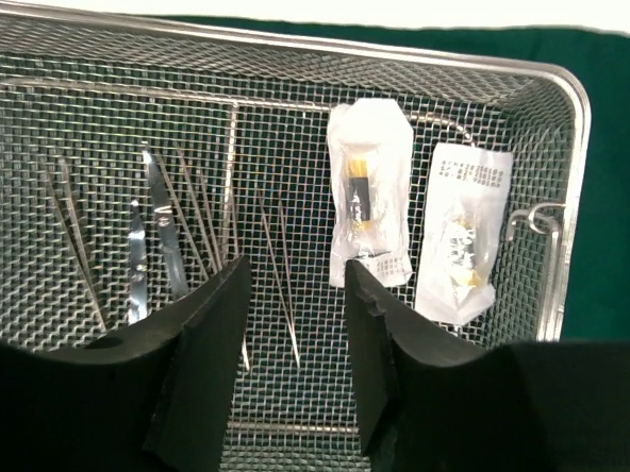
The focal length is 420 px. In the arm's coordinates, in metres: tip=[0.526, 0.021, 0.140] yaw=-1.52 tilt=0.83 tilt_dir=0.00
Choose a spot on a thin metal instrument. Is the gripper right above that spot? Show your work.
Thin metal instrument: at (163, 217)
Where the gripper would land: (294, 238)
Error right in the image ≈ -0.078 m
Error up in the image ≈ 0.013 m
Image right, in the arm's axes = (cos(yaw), sin(yaw)) = (cos(-1.52), sin(-1.52)) = (0.051, -0.999)
Image up, in the arm's axes = (-sin(yaw), cos(yaw)) = (0.999, 0.051)
Move = error right × image right + error up × image up = -0.078 × (0.051, -0.999) + 0.013 × (0.999, 0.051) = (0.009, 0.079) m
New position = tip + move = (0.526, 0.021) + (0.009, 0.079) = (0.535, 0.100) m
Distance to move = √(0.009² + 0.079²) = 0.080 m
Lined up (within 0.02 m)? 0.080 ≥ 0.02, so no
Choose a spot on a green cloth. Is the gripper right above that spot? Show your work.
Green cloth: at (613, 259)
Where the gripper would land: (294, 238)
Error right in the image ≈ 0.222 m
Error up in the image ≈ -0.014 m
Image right, in the arm's axes = (cos(yaw), sin(yaw)) = (cos(-1.52), sin(-1.52)) = (0.051, -0.999)
Image up, in the arm's axes = (-sin(yaw), cos(yaw)) = (0.999, 0.051)
Move = error right × image right + error up × image up = 0.222 × (0.051, -0.999) + (-0.014) × (0.999, 0.051) = (-0.003, -0.222) m
New position = tip + move = (0.526, 0.021) + (-0.003, -0.222) = (0.523, -0.201) m
Distance to move = √((-0.003)² + (-0.222)²) = 0.222 m
Lined up (within 0.02 m)? 0.222 ≥ 0.02, so no
